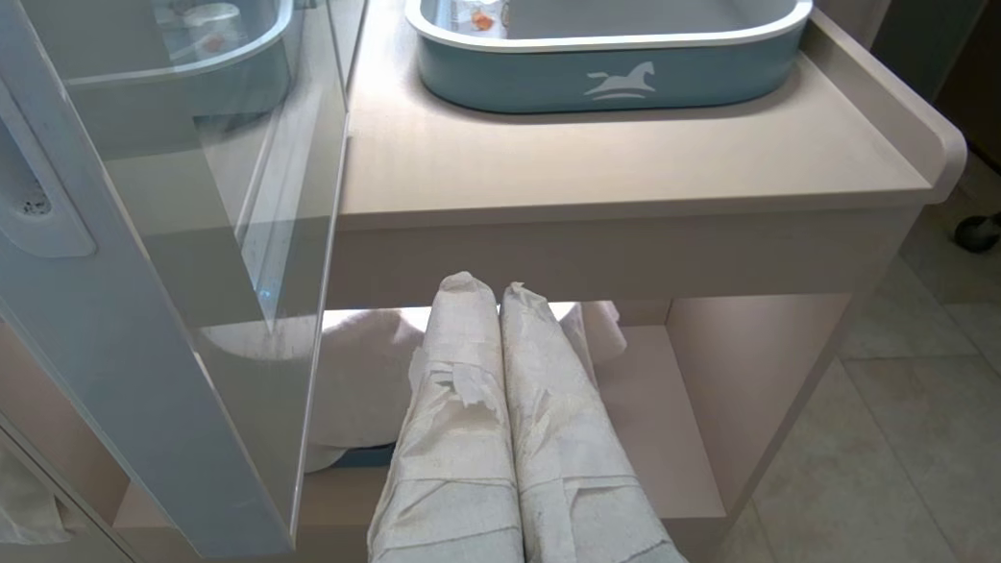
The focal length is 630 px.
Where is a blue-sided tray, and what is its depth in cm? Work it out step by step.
Location: (603, 58)
Edge pixels: (416, 57), (795, 57)
Apparent size = 795 - 416 = 379 px
Real size: about 31.7 cm
Distance from the camera = focal length * real size / apparent size = 630 * 31.7 / 379 = 52.7 cm
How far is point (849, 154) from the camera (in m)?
0.46
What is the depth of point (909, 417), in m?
1.34
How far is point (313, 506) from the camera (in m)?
0.83
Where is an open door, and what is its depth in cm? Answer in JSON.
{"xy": [65, 289], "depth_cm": 15.1}
